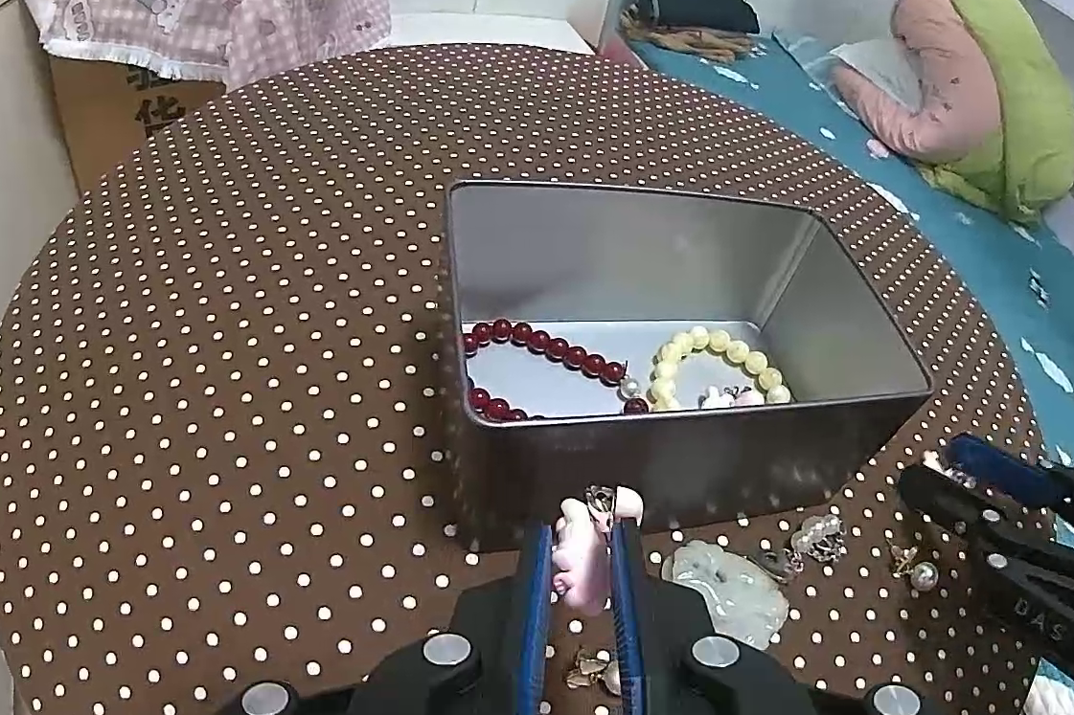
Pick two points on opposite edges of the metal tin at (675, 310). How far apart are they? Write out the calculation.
Actual size: about 11.5 cm
Edge pixels: (661, 191), (702, 522)
Apparent size = sqrt((702 - 661)^2 + (522 - 191)^2) = 334 px
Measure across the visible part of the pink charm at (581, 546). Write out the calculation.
Actual size: about 2.7 cm
Edge pixels: (581, 501), (581, 612)
Apparent size = 612 - 501 = 111 px
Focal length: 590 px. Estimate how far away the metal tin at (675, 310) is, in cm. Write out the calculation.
Depth = focal length * actual size / apparent size = 590 * 11.5 / 334 = 20.3 cm
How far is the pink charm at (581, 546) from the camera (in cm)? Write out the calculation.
Depth = focal length * actual size / apparent size = 590 * 2.7 / 111 = 14.4 cm
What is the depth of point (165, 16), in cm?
57.9
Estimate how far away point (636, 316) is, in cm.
24.9
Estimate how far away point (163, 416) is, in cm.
17.6
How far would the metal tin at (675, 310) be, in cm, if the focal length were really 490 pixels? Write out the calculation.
Depth = focal length * actual size / apparent size = 490 * 11.5 / 334 = 16.9 cm
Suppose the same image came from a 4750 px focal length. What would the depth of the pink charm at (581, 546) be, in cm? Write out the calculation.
Depth = focal length * actual size / apparent size = 4750 * 2.7 / 111 = 115.5 cm
